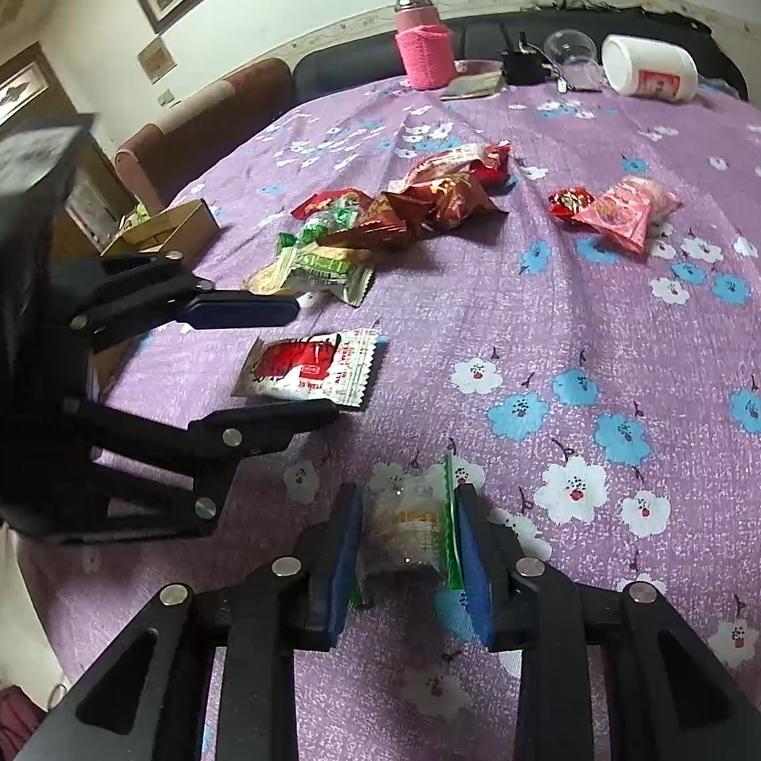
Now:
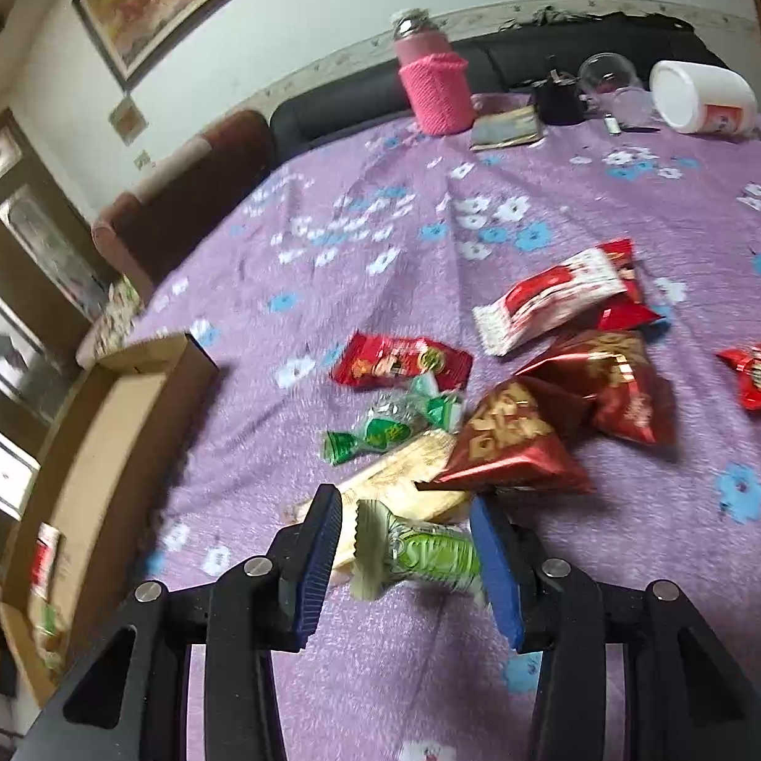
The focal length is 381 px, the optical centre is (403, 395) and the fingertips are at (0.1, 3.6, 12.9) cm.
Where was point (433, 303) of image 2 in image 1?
[368, 181]
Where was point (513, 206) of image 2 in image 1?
[443, 129]
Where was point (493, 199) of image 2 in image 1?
[432, 126]
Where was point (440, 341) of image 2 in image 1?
[361, 191]
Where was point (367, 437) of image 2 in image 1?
[303, 237]
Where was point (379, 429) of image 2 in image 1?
[310, 231]
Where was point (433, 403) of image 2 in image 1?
[341, 212]
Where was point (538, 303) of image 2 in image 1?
[422, 168]
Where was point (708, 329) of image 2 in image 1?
[551, 189]
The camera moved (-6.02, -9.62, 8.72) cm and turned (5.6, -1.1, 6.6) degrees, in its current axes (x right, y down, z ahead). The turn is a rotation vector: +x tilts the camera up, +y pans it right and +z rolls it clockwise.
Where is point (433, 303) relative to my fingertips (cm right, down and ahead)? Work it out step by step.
In image 1: (368, 181)
Lens distortion: too large to triangulate
Depth by eye ≈ 21.1 cm
Right of the camera = (x - centre x) × depth / focal length = (433 - 403) × 21.1 / 381 = 1.7 cm
Down from the camera = (y - centre y) × depth / focal length = (303 - 395) × 21.1 / 381 = -5.1 cm
Offset = (right, down, depth) - fingertips = (1.7, -5.1, 21.1) - (0.1, 3.6, 12.9) = (1.6, -8.7, 8.2) cm
If I closed now, would that point be between the fingertips? no
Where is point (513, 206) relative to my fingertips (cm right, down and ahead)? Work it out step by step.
In image 1: (443, 129)
Lens distortion: too large to triangulate
Depth by eye ≈ 23.5 cm
Right of the camera ≈ 7.7 cm
Down from the camera ≈ -13.2 cm
Offset = (right, down, depth) - fingertips = (7.7, -13.2, 23.5) - (0.1, 3.6, 12.9) = (7.6, -16.8, 10.6) cm
If I closed now, would that point be between the fingertips? no
